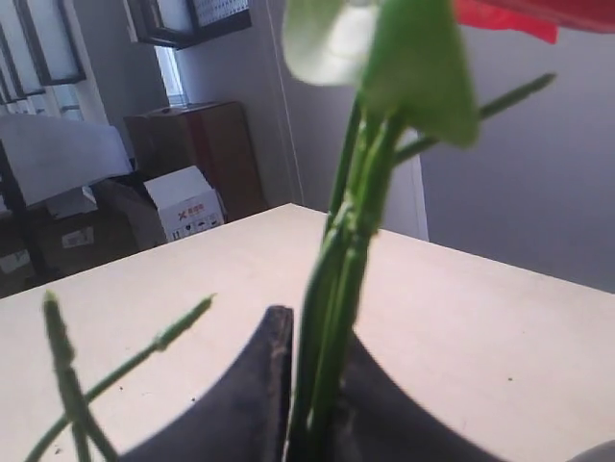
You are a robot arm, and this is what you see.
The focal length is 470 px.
Relative to the camera, is the point at 14,278 nearer than the white cardboard box at 187,203? Yes
Is the point at 249,260 or the brown wooden cabinet at 207,153 the nearer one? point at 249,260
So how far away from us is the point at 588,192 in this picture? (Unit: feet) A rough figure will do. Just the number. 2
Does the gap between the lens and the point at 247,404 exceed 0.1 ft? Yes
How far is it from the brown wooden cabinet at 207,153 over to the point at 249,260? (Unit: feet) A rough figure will do. Just the number. 4
Depth to the point at 264,125, please. (Unit: feet) A rough figure will do. Just the number. 5
Would you say the point at 184,19 sits under 10 ft away from the camera? Yes
